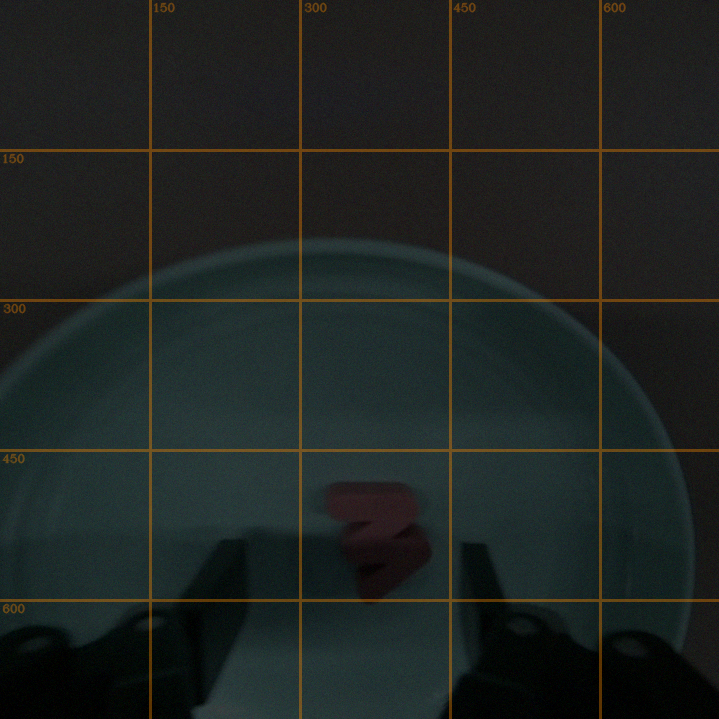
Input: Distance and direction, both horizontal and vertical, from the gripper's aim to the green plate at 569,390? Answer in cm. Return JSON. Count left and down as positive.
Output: {"left_cm": -5.8, "down_cm": -5.3}
